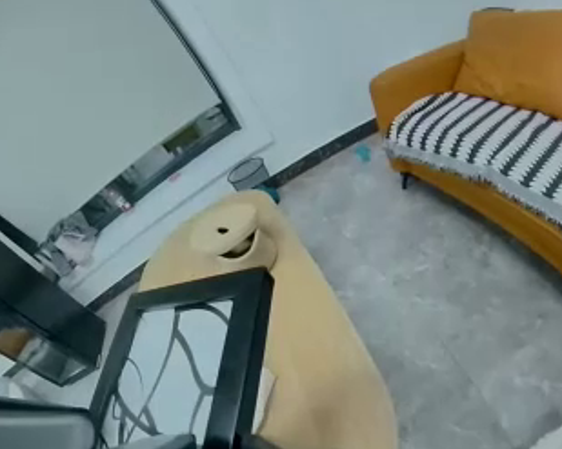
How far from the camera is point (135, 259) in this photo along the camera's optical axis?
63.99 inches

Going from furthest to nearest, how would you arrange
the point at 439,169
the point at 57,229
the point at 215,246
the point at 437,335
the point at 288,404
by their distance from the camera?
the point at 57,229, the point at 439,169, the point at 437,335, the point at 215,246, the point at 288,404

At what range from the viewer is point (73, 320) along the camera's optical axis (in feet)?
4.099

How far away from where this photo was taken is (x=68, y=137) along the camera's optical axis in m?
1.390

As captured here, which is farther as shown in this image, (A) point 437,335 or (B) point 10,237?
(B) point 10,237

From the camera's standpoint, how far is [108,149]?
1.508m

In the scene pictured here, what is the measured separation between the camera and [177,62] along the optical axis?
145.0 centimetres

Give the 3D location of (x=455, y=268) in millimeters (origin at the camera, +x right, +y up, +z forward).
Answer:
(604, -118, 898)

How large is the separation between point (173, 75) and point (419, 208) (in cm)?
142.3

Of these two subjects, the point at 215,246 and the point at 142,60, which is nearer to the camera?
the point at 215,246

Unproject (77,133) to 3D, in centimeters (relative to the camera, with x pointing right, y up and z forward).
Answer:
(-117.2, 62.8, 140.3)

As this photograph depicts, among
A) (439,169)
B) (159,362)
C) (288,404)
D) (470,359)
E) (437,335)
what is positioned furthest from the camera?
(439,169)

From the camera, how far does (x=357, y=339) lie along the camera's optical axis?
38.2 centimetres

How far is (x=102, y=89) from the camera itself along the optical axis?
53.65 inches

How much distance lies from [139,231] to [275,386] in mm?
1474

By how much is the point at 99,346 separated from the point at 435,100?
6.834 feet

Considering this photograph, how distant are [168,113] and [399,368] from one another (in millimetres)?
1680

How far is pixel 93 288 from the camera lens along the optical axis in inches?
62.25

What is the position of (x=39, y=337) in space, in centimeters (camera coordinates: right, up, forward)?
(-126.1, -52.2, 99.1)

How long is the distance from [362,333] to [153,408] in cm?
86.5

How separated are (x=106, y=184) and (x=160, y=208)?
17.58 inches

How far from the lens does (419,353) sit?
730mm

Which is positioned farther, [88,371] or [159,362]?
[88,371]
